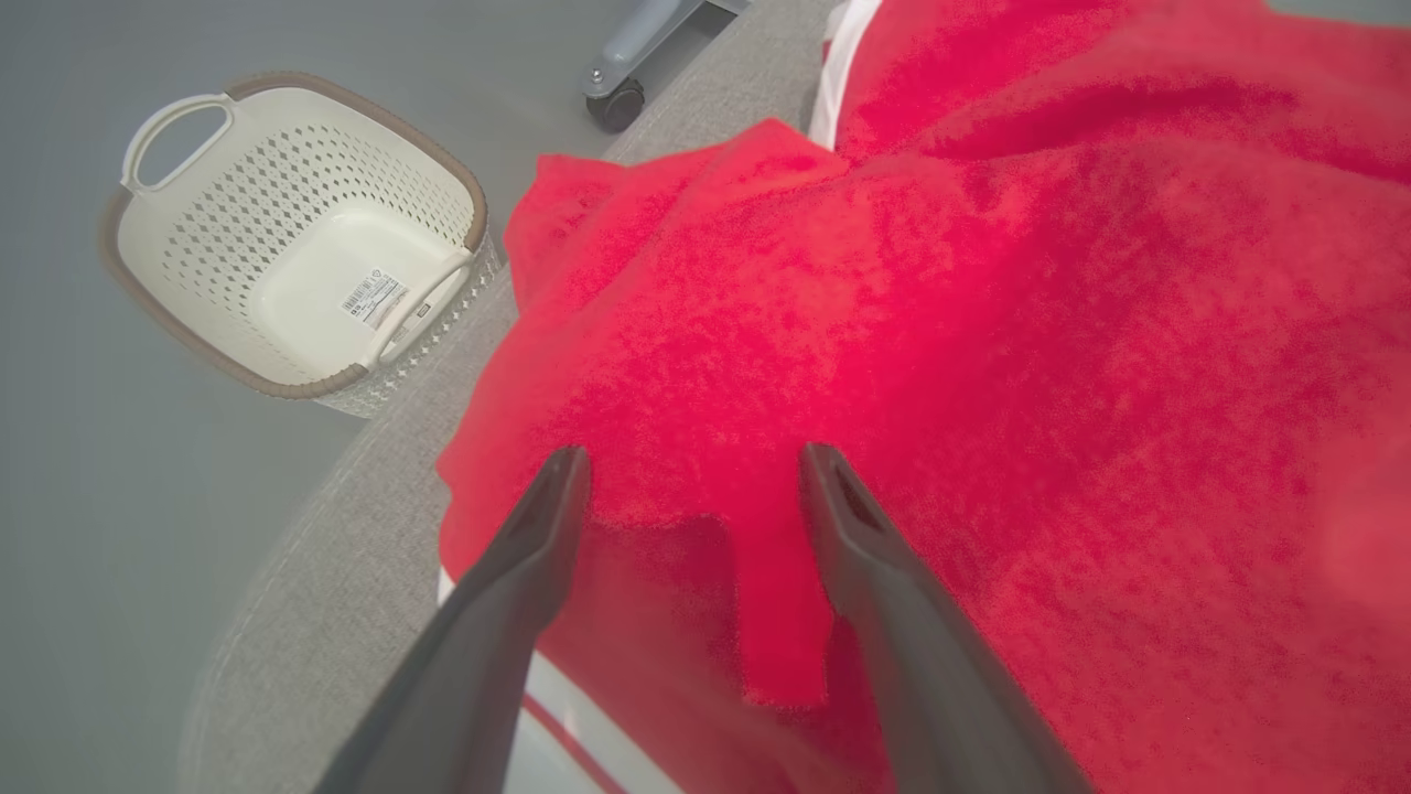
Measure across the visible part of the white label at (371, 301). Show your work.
True size ≈ 5.5 cm
Edges: (358, 318), (392, 277)
Size in pixels = √((392 - 358)² + (318 - 277)²) = 53 px
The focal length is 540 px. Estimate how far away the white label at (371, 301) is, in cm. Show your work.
Depth = focal length × true size / size in pixels = 540 × 5.5 / 53 = 56.0 cm
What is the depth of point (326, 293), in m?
0.552
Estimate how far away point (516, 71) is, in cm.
65.1
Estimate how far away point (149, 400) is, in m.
0.595
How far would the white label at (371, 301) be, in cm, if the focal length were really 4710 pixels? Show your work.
Depth = focal length × true size / size in pixels = 4710 × 5.5 / 53 = 488.8 cm
